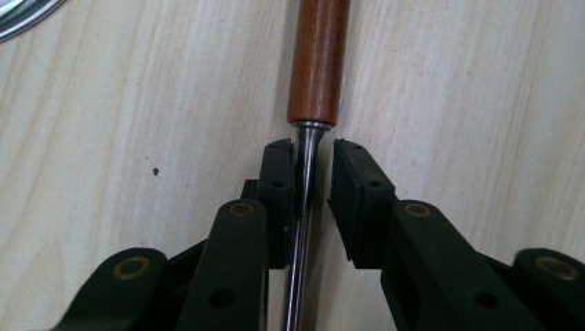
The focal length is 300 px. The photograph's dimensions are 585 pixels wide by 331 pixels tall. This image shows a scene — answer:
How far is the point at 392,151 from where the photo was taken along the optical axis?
11.8 cm

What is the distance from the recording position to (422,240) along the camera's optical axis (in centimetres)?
6.3

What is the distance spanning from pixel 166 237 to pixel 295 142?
0.204 feet

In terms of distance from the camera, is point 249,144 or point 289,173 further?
point 249,144

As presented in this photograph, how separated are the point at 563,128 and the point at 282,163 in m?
0.117

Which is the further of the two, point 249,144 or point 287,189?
point 249,144

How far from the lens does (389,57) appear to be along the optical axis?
118 millimetres

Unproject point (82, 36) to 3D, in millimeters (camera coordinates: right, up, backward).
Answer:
(-82, 51, -116)

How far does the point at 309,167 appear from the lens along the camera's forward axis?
9.7 centimetres

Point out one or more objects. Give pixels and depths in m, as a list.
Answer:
- wooden-handled utensil (318, 62): 0.092 m

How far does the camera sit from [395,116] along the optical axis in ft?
0.386

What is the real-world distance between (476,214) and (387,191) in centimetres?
6.5

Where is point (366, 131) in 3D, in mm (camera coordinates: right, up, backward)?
(29, 13, -117)

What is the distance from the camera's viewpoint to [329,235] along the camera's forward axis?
0.383ft

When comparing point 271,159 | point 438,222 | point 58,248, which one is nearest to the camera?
point 438,222

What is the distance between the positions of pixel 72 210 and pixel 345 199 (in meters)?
0.105

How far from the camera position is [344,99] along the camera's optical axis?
0.117 metres

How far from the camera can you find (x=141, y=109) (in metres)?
0.116
